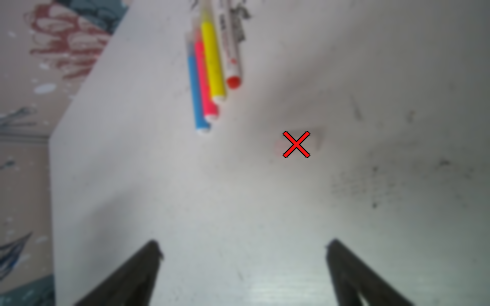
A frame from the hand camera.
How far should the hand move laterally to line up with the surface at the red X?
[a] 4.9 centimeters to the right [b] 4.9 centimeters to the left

a

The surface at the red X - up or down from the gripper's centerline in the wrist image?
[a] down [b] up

b

